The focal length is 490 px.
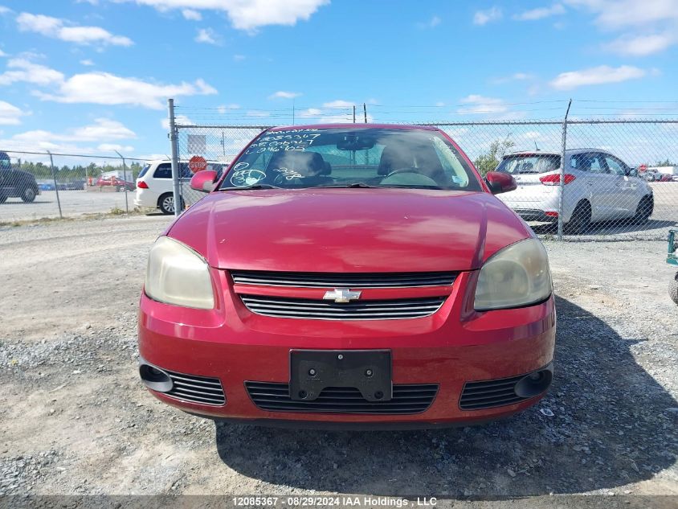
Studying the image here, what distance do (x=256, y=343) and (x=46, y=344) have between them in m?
2.37

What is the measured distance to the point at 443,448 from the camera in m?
2.11

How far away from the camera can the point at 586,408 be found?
2.46 meters

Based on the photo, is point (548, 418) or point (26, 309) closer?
point (548, 418)

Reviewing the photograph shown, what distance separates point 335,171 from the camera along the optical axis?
2.89 meters

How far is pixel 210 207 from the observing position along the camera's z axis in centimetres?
229

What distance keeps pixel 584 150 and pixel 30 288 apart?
27.0ft

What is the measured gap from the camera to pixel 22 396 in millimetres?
2587

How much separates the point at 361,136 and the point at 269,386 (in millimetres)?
2010

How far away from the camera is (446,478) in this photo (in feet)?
6.24

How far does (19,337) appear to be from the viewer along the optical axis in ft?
11.3

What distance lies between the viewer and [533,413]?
2.41 metres

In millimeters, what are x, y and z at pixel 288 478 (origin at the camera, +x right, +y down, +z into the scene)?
(-198, 881, 1918)

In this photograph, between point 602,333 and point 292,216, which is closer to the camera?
point 292,216

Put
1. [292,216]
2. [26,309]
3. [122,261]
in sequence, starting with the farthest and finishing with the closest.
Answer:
[122,261], [26,309], [292,216]

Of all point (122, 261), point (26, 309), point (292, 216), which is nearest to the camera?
point (292, 216)

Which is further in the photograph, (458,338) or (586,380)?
(586,380)

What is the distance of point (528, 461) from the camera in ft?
6.60

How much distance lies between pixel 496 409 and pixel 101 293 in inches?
157

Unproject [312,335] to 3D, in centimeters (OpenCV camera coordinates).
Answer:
(-9, 27, 165)

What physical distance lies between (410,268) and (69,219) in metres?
12.7

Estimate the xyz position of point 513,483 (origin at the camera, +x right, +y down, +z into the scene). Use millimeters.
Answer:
(671, 879, 1868)

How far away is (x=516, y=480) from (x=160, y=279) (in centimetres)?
159
